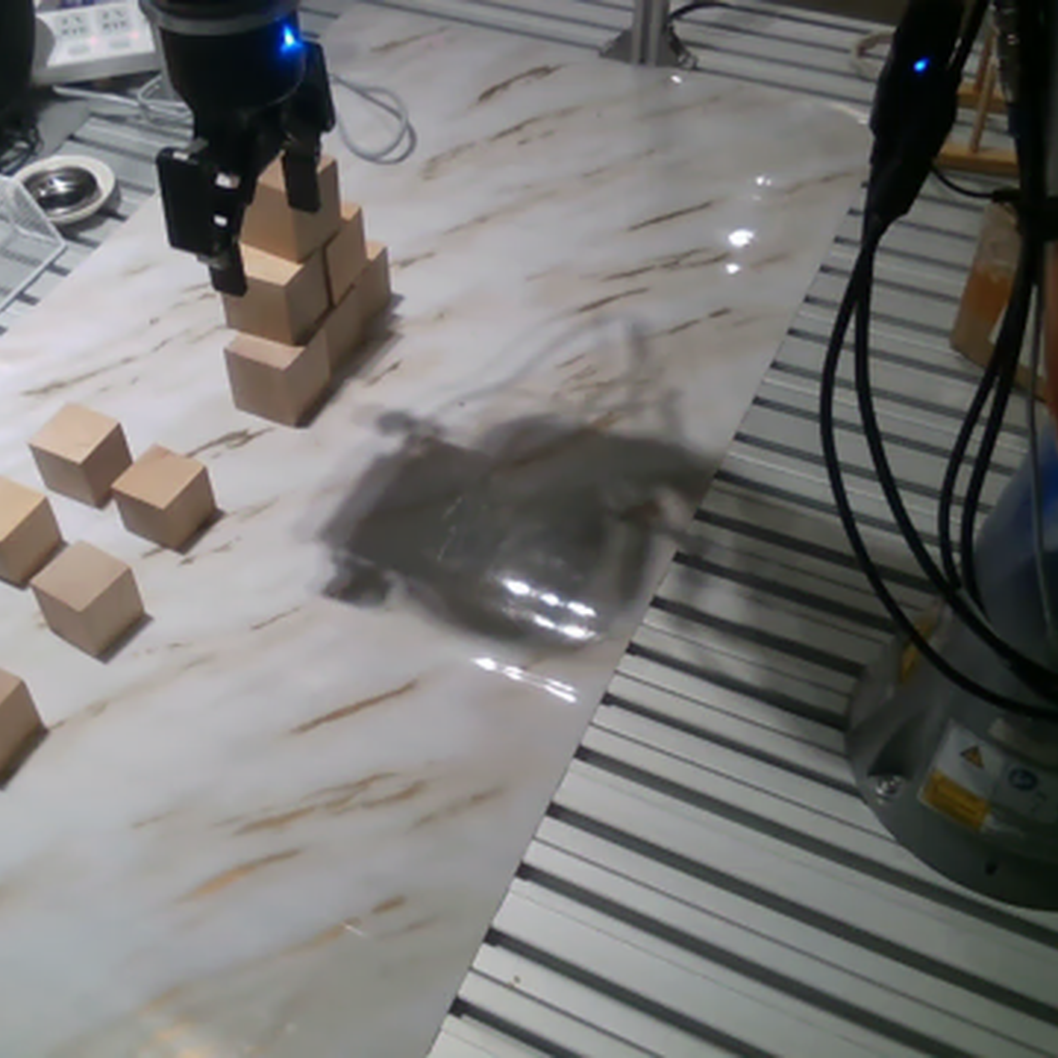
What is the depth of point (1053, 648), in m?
0.661
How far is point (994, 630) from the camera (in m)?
0.681
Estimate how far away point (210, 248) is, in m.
0.763
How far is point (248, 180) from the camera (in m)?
0.769
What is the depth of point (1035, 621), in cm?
66.7
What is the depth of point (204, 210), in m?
0.747
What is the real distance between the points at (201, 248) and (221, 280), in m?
0.041
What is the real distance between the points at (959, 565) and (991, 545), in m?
0.021
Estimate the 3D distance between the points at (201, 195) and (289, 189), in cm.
13.1
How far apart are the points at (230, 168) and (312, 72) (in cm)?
9.0
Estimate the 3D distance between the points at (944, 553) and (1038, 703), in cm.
9.2
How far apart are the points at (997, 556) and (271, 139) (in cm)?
46.3
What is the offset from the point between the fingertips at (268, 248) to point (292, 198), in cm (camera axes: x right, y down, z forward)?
1.2, -3.7, 2.2
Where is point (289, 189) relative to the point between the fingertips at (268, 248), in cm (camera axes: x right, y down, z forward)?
1.1, -4.1, 1.8
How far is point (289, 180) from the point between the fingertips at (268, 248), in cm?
4.8
